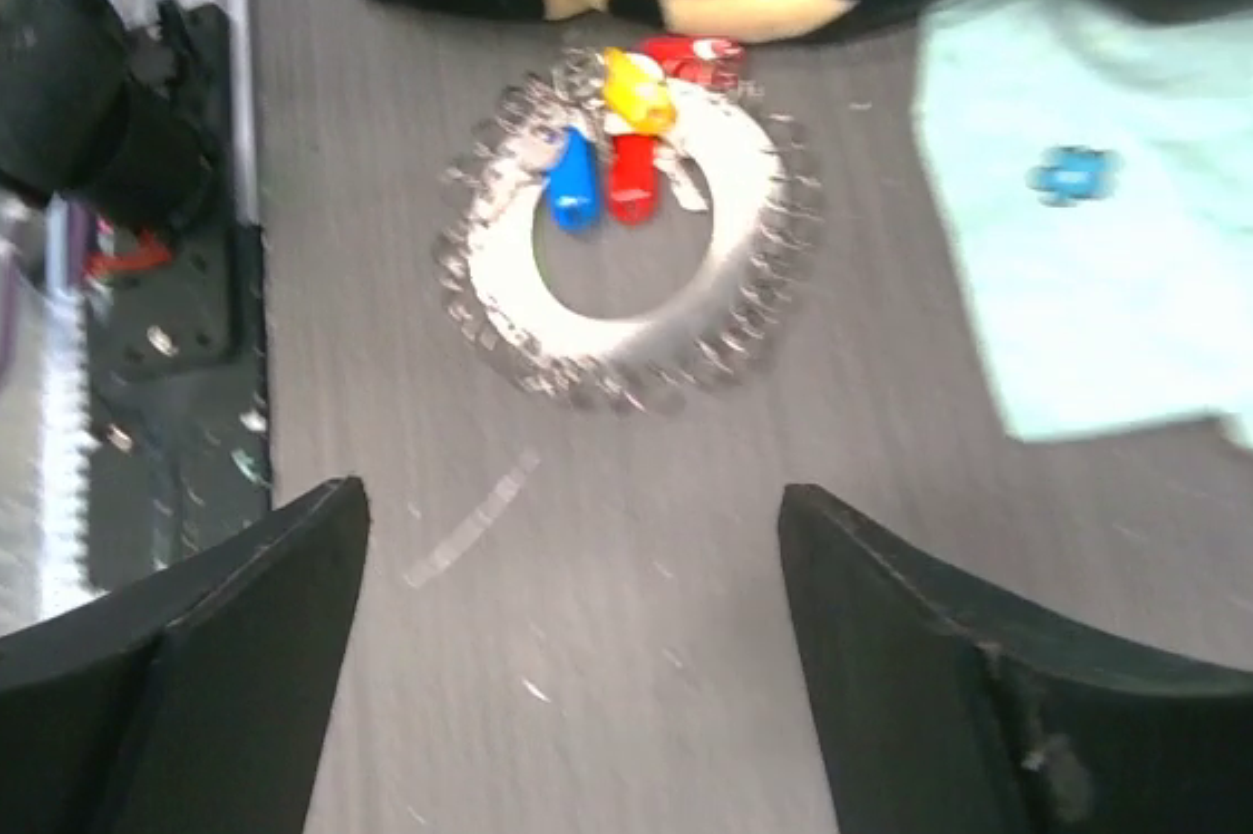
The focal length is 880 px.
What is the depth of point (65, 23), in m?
0.32
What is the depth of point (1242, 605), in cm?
29.8
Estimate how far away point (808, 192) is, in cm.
36.6
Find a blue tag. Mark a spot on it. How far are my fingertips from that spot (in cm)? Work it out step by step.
Where the fingertips would meet: at (570, 501), depth: about 14.9 cm
Blue tag: at (574, 195), depth: about 37.8 cm
Ahead = object depth - fingertip depth = 37.8 - 14.9 = 22.9 cm
Right of the fingertips: about -0.2 cm
Down from the fingertips: about -10.4 cm
Total distance = sqrt(ahead^2 + right^2 + down^2) = sqrt(22.9^2 + (-0.2)^2 + (-10.4)^2) = 25.2 cm
